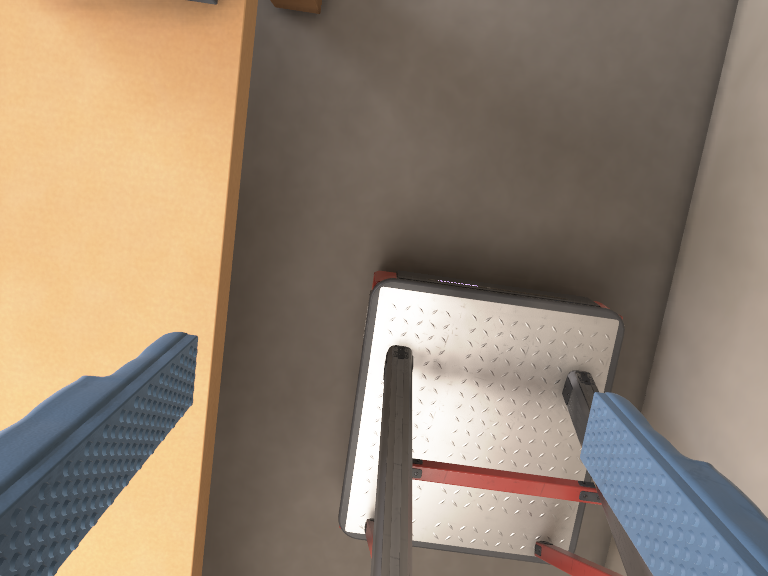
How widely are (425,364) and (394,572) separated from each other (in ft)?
1.820

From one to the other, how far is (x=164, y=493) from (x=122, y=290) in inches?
10.44

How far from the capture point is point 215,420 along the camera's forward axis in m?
0.832

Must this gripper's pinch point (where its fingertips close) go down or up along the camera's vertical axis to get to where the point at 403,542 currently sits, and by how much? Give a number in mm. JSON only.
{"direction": "down", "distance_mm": 308}

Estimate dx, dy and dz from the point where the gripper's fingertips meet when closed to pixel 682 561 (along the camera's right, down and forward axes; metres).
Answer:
(0.063, 0.024, -0.067)

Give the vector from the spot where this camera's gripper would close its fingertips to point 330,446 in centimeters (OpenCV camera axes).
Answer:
(-13.5, 35.8, 135.2)

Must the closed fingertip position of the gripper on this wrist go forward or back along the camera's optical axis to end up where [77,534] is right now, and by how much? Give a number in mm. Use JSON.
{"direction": "back", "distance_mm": 75}

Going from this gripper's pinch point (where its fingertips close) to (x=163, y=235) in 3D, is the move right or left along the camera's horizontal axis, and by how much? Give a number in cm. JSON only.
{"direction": "left", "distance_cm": 26.1}

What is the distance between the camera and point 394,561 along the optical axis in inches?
32.29

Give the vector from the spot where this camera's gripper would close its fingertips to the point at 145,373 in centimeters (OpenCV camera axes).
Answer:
(-6.5, -1.3, -4.1)

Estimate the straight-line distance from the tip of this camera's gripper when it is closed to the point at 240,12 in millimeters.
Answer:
609

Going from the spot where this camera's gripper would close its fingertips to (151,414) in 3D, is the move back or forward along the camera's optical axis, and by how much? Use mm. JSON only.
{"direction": "back", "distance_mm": 39}

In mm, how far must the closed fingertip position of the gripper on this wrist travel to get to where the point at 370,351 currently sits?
1112

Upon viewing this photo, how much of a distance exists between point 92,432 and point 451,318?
3.886ft

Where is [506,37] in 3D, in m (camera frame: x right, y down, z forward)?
(0.268, -0.547, 1.371)

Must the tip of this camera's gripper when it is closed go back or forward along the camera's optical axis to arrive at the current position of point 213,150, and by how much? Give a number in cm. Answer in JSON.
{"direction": "forward", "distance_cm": 51.0}

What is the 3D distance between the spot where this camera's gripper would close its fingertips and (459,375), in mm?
1136

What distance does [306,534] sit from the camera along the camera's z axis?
1604mm

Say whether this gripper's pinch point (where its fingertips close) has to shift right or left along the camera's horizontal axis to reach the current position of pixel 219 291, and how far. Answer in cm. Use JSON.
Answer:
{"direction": "left", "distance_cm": 20.0}

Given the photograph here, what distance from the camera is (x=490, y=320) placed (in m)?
1.298
